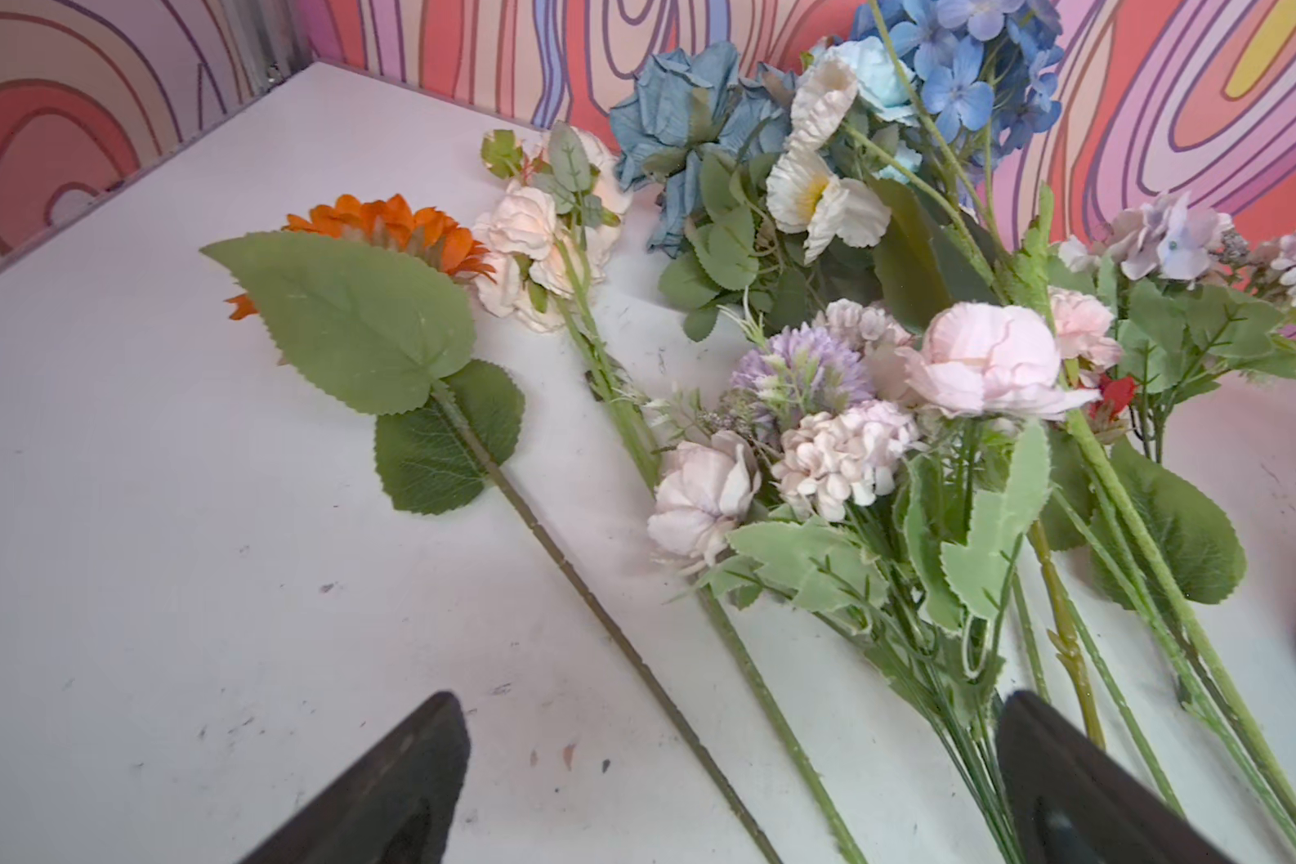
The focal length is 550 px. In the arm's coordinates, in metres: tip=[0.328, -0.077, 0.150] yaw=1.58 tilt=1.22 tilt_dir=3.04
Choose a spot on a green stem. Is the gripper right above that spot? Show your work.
Green stem: pixel (440, 387)
Going straight down, the gripper lands at: (611, 844)
Error right in the image ≈ -0.105 m
Error up in the image ≈ 0.154 m
Image right, in the arm's axes = (cos(yaw), sin(yaw)) = (cos(1.58), sin(1.58)) = (-0.009, 1.000)
Image up, in the arm's axes = (-sin(yaw), cos(yaw)) = (-1.000, -0.009)
Move = error right · image right + error up · image up = -0.105 · (-0.009, 1.000) + 0.154 · (-1.000, -0.009) = (-0.153, -0.106) m
Target = tip + move = (0.328, -0.077) + (-0.153, -0.106) = (0.175, -0.183) m
Length of the move = √((-0.153)² + (-0.106)²) = 0.186 m
Lined up (within 0.02 m)? 0.186 ≥ 0.02, so no
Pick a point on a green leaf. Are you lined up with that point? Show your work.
Green leaf: pixel (368, 322)
Going straight down, the gripper lands at: (611, 844)
Error right in the image ≈ -0.135 m
Error up in the image ≈ 0.164 m
Image right, in the arm's axes = (cos(yaw), sin(yaw)) = (cos(1.58), sin(1.58)) = (-0.009, 1.000)
Image up, in the arm's axes = (-sin(yaw), cos(yaw)) = (-1.000, -0.009)
Move = error right · image right + error up · image up = -0.135 · (-0.009, 1.000) + 0.164 · (-1.000, -0.009) = (-0.163, -0.136) m
Target = tip + move = (0.328, -0.077) + (-0.163, -0.136) = (0.165, -0.213) m
Length of the move = √((-0.163)² + (-0.136)²) = 0.212 m
Lined up (within 0.02 m)? 0.212 ≥ 0.02, so no
